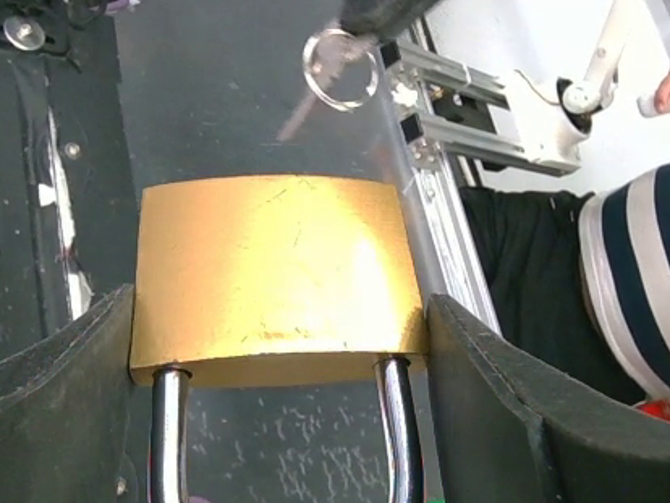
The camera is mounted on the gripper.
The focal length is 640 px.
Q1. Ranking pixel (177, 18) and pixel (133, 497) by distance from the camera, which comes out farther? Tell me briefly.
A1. Pixel (177, 18).

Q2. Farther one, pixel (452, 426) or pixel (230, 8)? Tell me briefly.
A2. Looks like pixel (230, 8).

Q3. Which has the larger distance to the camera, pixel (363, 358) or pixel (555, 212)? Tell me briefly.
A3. I think pixel (555, 212).

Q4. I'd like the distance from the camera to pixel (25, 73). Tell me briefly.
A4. I'd estimate 46.0 cm.

